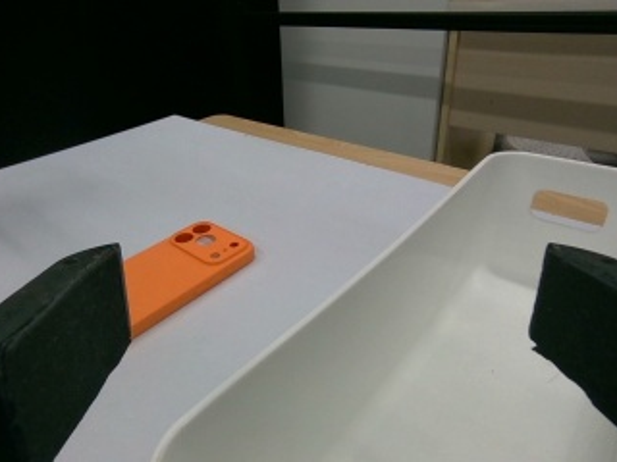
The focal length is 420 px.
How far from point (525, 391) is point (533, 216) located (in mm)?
114

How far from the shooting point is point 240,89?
1.57 metres

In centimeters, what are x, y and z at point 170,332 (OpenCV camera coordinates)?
(-9.3, 6.8, 27.7)

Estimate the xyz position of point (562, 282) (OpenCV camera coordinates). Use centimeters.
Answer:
(5.1, 1.0, 8.6)

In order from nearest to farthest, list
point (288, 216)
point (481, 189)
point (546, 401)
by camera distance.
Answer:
point (546, 401) → point (481, 189) → point (288, 216)

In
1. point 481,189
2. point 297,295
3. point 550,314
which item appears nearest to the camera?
point 550,314

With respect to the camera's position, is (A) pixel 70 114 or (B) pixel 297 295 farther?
(A) pixel 70 114

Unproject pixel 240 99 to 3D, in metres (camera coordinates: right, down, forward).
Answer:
(-0.263, -0.505, 1.589)

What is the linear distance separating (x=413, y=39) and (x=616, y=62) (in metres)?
0.58

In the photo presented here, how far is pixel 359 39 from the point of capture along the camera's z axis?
1532mm

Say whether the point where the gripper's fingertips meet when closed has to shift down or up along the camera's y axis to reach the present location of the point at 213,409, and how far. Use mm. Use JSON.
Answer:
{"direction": "down", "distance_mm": 47}

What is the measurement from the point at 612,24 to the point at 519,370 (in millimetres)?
921

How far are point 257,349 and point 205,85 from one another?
1349 millimetres

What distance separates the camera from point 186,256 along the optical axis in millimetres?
332

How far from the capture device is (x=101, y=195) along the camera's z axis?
0.47m

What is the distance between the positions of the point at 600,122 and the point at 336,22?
81.4cm

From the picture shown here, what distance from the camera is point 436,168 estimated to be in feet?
1.72

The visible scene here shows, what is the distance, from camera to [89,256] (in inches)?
3.10

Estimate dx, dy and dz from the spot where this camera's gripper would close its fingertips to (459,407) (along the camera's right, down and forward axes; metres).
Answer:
(0.075, 0.086, 0.108)

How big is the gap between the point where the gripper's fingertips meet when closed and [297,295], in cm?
19.5

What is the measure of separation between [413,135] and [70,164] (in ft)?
4.21

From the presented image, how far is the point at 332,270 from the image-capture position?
12.87 inches

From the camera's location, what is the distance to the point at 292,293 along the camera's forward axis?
305 millimetres

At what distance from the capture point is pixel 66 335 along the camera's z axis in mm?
67

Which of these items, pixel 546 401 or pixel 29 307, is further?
pixel 546 401

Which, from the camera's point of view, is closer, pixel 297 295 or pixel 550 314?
pixel 550 314

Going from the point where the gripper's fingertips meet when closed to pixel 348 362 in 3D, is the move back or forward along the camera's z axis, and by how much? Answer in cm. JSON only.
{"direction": "forward", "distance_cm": 7.5}
